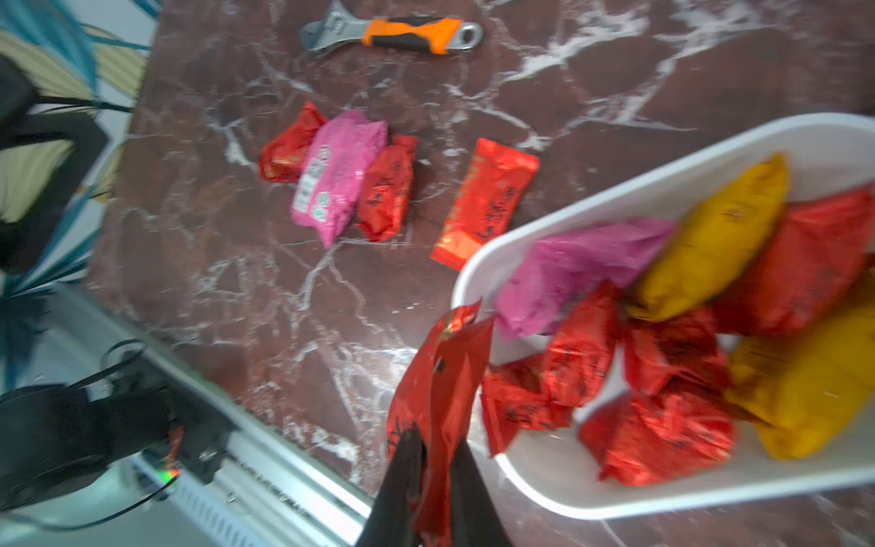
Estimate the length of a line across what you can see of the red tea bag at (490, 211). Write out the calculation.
True size ≈ 4.9 cm
Opposite edges: (456, 197), (509, 219)
Apparent size = √((509 - 456)² + (219 - 197)²) = 57 px
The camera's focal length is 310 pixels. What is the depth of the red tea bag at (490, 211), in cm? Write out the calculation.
Distance = focal length · true size / apparent size = 310 · 4.9 / 57 = 26.6 cm
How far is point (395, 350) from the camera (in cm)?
29.3
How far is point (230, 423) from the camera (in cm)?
34.8
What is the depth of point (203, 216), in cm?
38.7
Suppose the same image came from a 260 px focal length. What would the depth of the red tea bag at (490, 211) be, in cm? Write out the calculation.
Distance = focal length · true size / apparent size = 260 · 4.9 / 57 = 22.4 cm
